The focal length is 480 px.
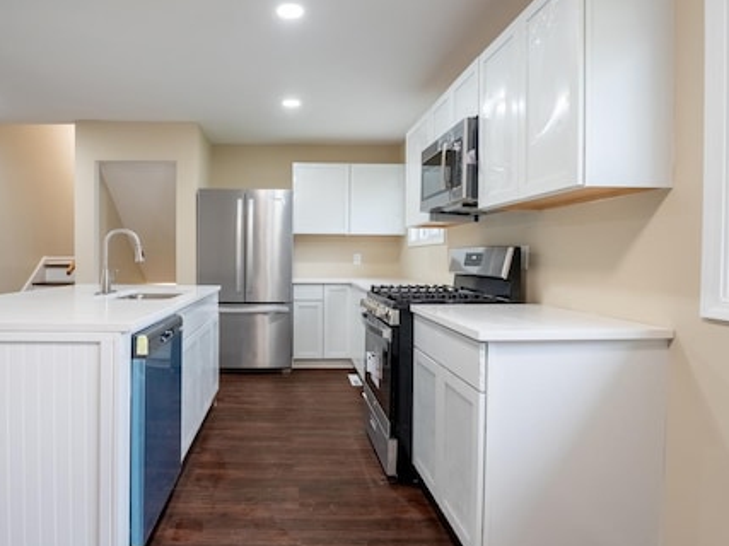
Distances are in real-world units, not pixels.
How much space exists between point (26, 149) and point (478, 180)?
4866 mm

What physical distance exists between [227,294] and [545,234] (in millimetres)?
2942

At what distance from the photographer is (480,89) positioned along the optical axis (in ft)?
7.80

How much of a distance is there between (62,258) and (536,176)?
17.1 feet

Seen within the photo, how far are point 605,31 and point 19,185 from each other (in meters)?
5.32

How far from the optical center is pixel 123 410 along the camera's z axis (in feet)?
4.87

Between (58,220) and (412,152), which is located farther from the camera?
(58,220)

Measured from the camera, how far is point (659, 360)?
5.54 ft

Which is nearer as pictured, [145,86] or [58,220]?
[145,86]

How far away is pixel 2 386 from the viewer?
54.5 inches

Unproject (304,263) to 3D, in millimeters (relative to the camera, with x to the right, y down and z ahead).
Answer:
(-679, -106, 5217)

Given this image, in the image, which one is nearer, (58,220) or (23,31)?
(23,31)

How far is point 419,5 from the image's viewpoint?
2.39m

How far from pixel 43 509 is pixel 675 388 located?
2041 millimetres

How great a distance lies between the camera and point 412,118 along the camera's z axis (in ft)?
14.1

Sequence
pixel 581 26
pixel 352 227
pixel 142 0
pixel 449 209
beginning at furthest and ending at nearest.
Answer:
pixel 352 227 → pixel 449 209 → pixel 142 0 → pixel 581 26

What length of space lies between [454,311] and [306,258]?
3.29 meters

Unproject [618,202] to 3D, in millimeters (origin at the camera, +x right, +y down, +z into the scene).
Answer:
(915, -263, 1903)

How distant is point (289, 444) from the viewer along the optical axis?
282cm

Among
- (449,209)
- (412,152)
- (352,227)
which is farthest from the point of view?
(352,227)

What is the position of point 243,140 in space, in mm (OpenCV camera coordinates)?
(-1298, -1405, 4921)

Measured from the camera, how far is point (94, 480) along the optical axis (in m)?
1.44

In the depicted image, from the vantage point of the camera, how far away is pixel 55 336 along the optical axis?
141 cm
